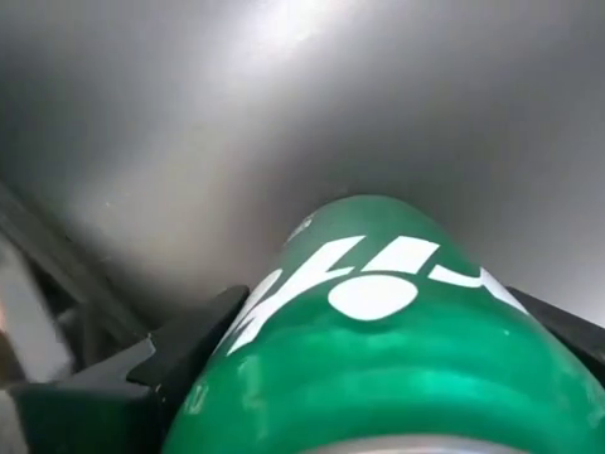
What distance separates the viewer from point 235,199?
0.548 ft

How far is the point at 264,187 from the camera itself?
16.5cm

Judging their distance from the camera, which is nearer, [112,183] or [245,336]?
[245,336]

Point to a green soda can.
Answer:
(380, 341)

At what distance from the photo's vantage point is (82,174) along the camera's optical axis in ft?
0.566

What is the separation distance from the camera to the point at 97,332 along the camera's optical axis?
0.158 metres

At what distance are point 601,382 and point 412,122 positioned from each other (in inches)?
4.38

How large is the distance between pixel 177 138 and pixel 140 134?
0.015 metres

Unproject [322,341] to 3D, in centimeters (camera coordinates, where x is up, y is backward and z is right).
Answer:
(-1.5, -5.5, 0.3)

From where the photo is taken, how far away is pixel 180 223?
0.173 meters

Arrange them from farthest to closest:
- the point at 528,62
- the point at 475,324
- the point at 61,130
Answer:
the point at 61,130
the point at 528,62
the point at 475,324

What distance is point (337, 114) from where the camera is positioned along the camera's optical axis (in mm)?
154

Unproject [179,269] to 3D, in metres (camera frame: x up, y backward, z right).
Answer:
(-0.018, -0.178, -0.052)

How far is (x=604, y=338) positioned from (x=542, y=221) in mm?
97

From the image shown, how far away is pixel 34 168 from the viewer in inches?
6.85

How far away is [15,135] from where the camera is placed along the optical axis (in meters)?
0.172

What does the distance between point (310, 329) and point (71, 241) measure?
0.520 ft

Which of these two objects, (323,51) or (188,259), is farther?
(188,259)
